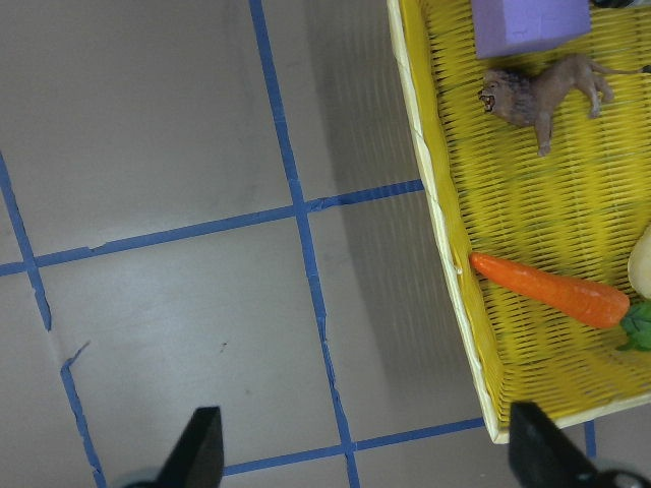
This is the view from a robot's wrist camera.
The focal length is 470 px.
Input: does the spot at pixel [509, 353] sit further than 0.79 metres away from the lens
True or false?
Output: false
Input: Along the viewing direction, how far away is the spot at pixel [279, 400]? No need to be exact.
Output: 0.45 metres
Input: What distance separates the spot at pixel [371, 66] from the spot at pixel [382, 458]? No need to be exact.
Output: 0.36 metres
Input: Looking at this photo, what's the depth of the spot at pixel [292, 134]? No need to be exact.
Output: 0.40 metres
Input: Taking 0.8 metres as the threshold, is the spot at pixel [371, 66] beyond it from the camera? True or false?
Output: false
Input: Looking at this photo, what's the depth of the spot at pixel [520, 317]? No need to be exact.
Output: 0.42 metres
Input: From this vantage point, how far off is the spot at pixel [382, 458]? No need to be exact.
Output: 0.46 metres
